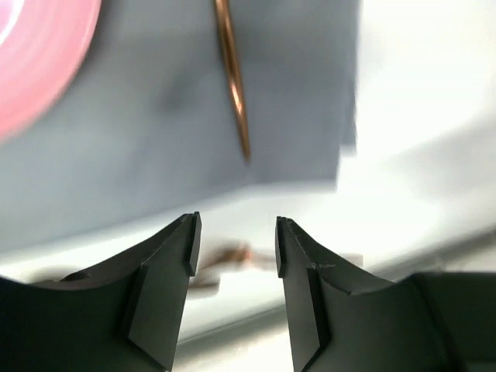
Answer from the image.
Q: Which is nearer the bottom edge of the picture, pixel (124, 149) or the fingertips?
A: the fingertips
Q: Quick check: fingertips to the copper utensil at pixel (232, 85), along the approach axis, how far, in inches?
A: 3 inches
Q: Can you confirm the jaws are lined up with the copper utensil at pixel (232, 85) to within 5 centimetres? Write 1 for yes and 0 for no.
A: 1
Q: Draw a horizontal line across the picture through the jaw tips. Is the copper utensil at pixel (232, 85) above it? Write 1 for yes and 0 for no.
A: 1
